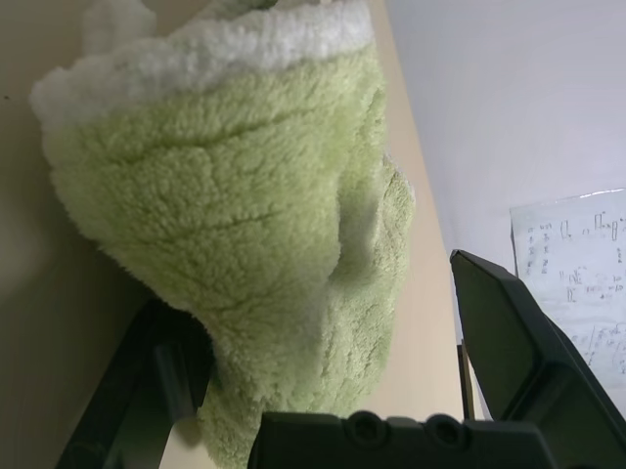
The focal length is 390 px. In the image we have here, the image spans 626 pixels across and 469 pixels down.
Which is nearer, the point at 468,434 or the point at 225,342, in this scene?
the point at 468,434

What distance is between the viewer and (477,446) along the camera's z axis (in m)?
0.057

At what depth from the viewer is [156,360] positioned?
7.8cm

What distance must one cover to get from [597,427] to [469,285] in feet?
0.161

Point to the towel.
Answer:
(245,245)

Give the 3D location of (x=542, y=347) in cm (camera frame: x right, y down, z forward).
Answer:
(4.7, 2.3, 7.9)

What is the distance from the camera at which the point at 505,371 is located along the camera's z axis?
90mm

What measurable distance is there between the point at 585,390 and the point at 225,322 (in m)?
0.070

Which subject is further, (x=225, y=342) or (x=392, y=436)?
(x=225, y=342)

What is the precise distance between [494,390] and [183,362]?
0.075 metres

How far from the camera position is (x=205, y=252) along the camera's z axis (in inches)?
2.85

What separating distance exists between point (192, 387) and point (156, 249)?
3.5 cm

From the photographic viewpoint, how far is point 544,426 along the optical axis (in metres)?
0.082

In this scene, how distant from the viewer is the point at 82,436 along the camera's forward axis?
6.0cm

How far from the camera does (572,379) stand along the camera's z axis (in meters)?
0.074

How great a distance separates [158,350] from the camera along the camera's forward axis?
78mm

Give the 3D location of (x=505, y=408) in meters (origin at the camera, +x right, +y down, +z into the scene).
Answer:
(0.044, 0.040, 0.089)
